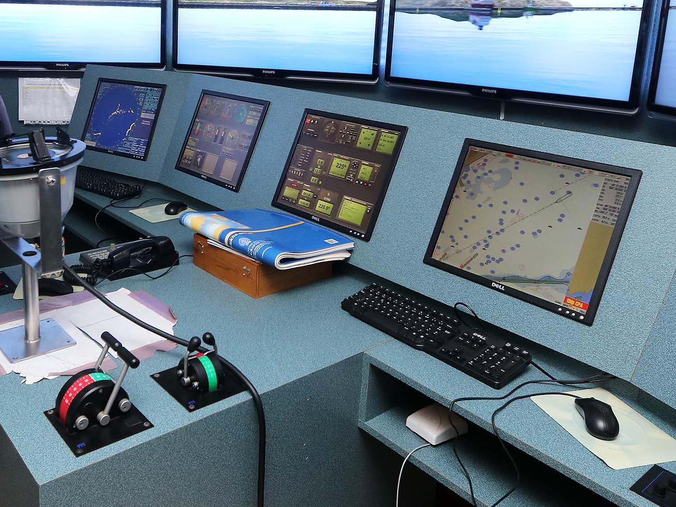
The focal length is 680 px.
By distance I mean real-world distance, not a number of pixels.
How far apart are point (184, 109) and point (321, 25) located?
862 mm

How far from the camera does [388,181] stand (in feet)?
6.23

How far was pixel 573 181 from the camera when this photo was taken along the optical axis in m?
1.58

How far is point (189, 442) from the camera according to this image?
1.29m

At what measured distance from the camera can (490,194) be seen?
1.70 meters

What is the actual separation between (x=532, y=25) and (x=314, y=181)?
1097 mm

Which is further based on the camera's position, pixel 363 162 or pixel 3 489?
pixel 363 162

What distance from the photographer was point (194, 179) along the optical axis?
2.52m

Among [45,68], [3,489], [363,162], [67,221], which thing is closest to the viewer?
[3,489]

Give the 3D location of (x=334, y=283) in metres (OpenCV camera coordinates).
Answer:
(-0.02, 0.08, 1.95)

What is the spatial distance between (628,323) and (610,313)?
0.13ft

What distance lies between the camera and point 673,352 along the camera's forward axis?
1.35 m

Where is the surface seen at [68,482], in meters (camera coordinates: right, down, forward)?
(-0.45, 0.38, 1.12)

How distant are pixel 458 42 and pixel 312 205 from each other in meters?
1.14

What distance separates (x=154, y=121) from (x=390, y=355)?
1735mm

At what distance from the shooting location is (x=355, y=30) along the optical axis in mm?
3120

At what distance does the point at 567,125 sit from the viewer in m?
2.63

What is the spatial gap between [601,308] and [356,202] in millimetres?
733

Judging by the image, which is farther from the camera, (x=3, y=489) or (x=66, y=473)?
(x=3, y=489)

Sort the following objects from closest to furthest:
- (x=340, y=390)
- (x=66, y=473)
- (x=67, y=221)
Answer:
(x=66, y=473) → (x=340, y=390) → (x=67, y=221)

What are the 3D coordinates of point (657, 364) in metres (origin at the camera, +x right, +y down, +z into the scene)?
(0.59, 0.20, 1.37)

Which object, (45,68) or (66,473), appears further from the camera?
(45,68)

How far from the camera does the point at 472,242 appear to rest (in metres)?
1.70
